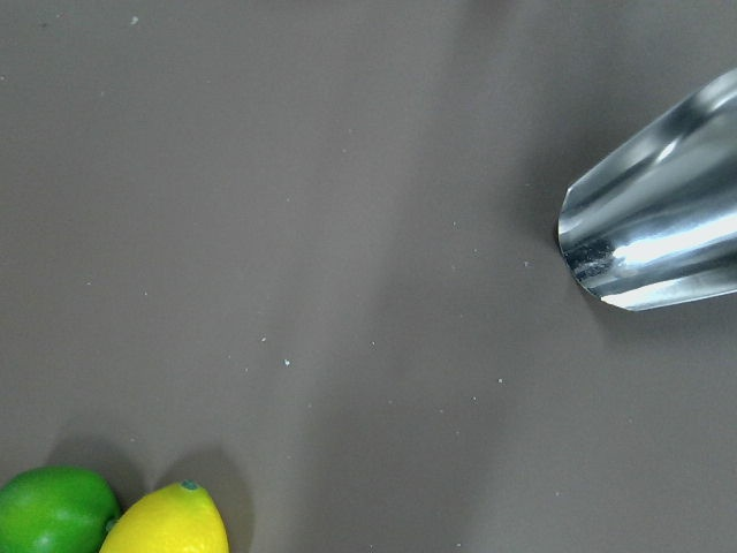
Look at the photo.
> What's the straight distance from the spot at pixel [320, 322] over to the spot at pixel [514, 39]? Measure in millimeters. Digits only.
194
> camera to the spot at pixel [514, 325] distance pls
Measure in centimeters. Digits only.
28.5
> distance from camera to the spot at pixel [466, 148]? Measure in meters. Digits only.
0.300
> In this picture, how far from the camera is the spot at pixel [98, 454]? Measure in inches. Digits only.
12.8
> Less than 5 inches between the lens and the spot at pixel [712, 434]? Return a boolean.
false
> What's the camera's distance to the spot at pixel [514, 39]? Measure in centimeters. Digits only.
30.1
